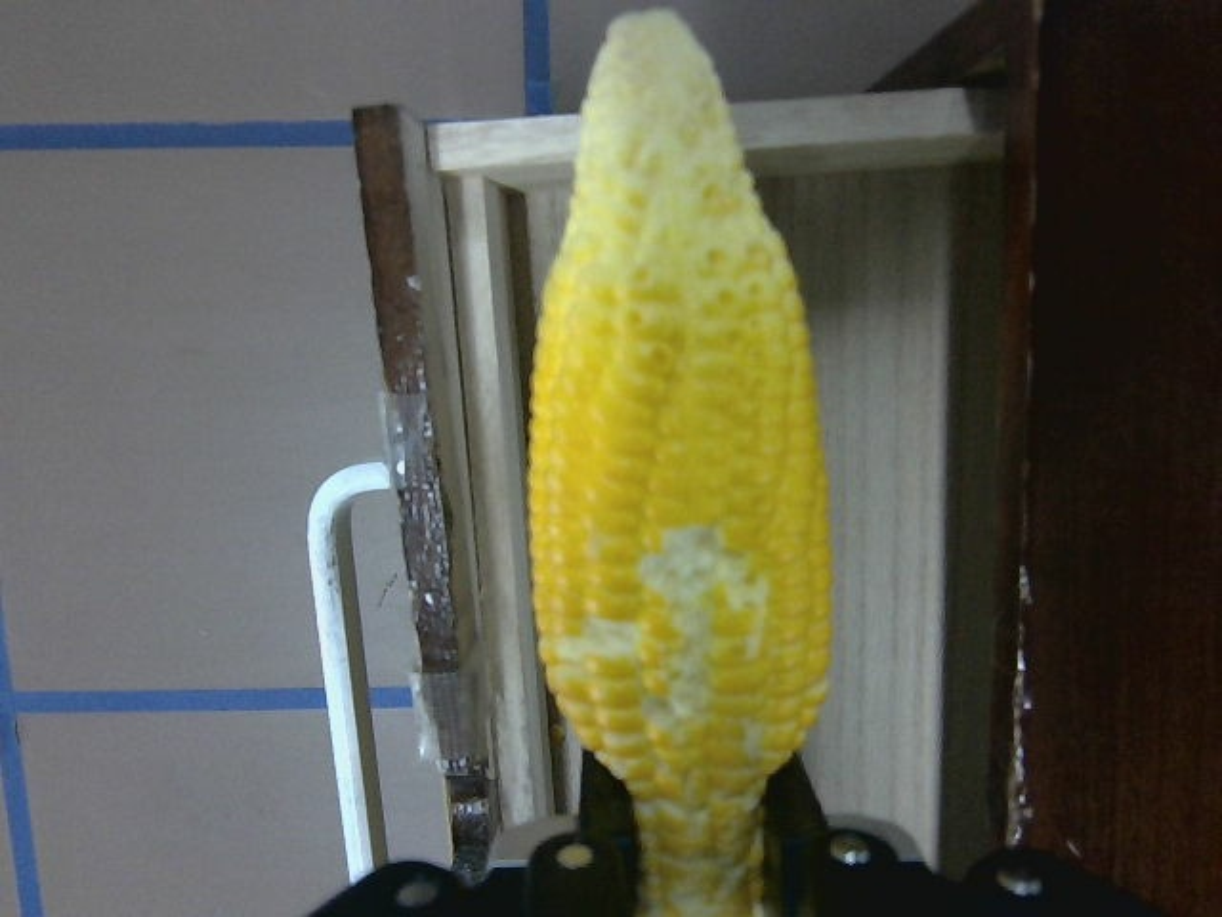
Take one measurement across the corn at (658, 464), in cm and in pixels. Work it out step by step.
Actual size ≈ 4.1 cm
Edges: (530, 469), (822, 459)
Size in pixels = √((822 − 530)² + (469 − 459)²) = 292 px
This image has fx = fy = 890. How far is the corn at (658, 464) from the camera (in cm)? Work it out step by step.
Distance from the camera = focal length × actual size ÷ size in pixels = 890 × 4.1 ÷ 292 = 12.5 cm
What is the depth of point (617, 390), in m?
0.115
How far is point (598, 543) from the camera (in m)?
0.118
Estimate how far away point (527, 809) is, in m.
0.228
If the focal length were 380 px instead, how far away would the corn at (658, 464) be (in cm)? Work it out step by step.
Distance from the camera = focal length × actual size ÷ size in pixels = 380 × 4.1 ÷ 292 = 5.3 cm
